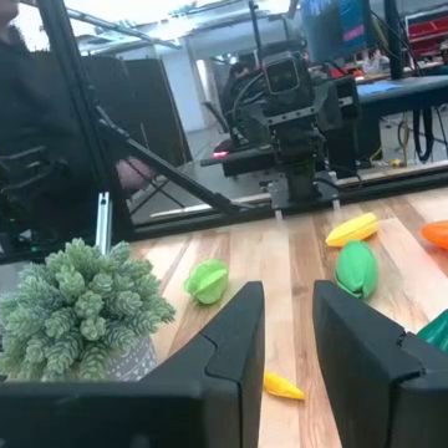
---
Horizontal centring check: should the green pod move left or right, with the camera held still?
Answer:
Left
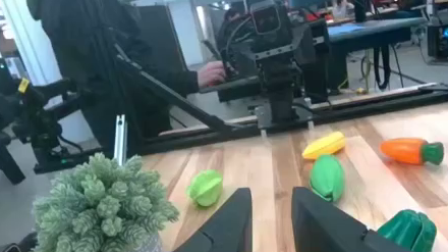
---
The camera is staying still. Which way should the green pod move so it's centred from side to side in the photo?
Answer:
Left
